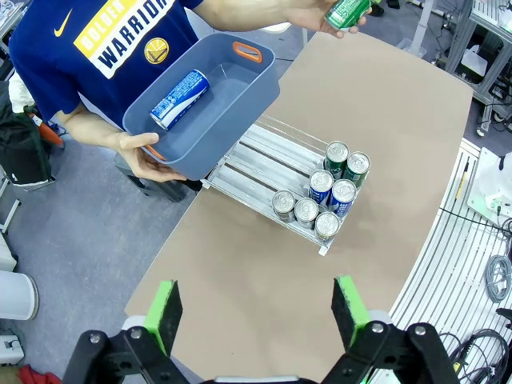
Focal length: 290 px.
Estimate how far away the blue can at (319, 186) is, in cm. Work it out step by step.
True size ≈ 4.6 cm
Edge pixels: (309, 184), (330, 189)
Size in pixels = √((330 − 309)² + (189 − 184)²) = 22 px
Distance from the camera = focal length × true size / size in pixels = 290 × 4.6 / 22 = 60.6 cm
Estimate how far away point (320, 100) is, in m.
0.817
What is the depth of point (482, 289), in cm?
68.6
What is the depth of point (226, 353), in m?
0.652
